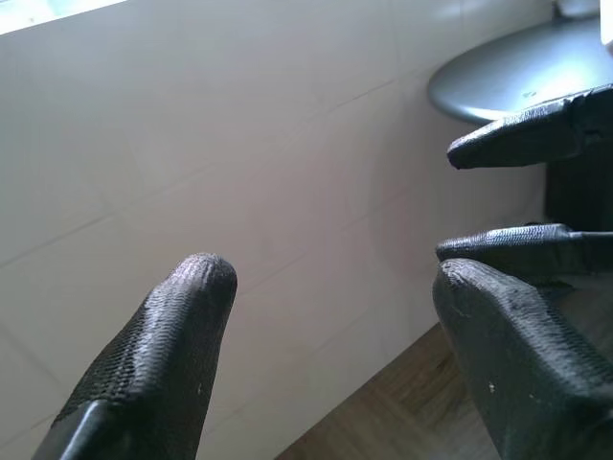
**In this picture, how far from the camera is the spot at pixel 17,87? No need to be exact.**
462 mm.

**is the spot at pixel 280,100 further away than 1000 mm from cam
Write 1 for yes and 0 for no.**
0

**Estimate the distance between the camera and the spot at pixel 388,198. No need to be exact.**
878 mm.

**I need the actual distance from the spot at pixel 131,354 to the spot at pixel 354,218, not the on-screen one. No need to be exact.**
793 mm.

**Work out how far the spot at pixel 452,309 is from the spot at pixel 280,100. No need to be exact.**
614 mm.

**which one closer to camera, the spot at pixel 131,354 or the spot at pixel 452,309?**
The spot at pixel 131,354.

**What's the depth of the spot at pixel 354,218 in this frame? No need to be exact.**
844 mm.

